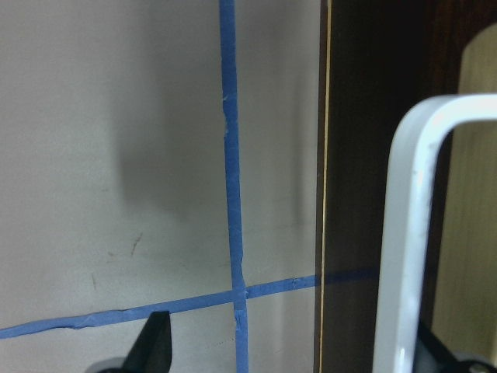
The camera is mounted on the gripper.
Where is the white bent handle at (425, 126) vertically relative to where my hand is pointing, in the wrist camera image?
Up by 82 millimeters
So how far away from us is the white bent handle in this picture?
122 millimeters
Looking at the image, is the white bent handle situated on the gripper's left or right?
Right
